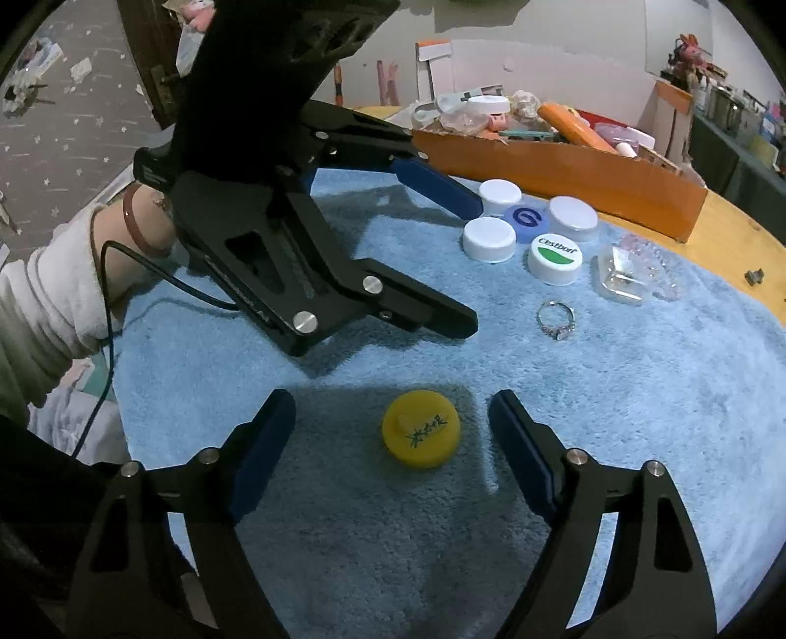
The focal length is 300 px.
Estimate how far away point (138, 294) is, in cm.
21.8
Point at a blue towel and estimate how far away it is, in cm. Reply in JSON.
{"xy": [639, 418], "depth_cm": 9.4}
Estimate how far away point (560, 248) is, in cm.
14.5
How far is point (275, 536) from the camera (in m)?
0.09
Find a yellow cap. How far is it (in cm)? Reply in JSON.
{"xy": [421, 435], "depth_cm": 10.3}
